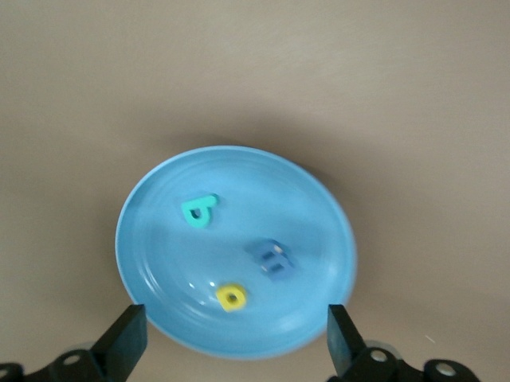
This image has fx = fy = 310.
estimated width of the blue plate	19.5 centimetres.
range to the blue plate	28.1 centimetres.
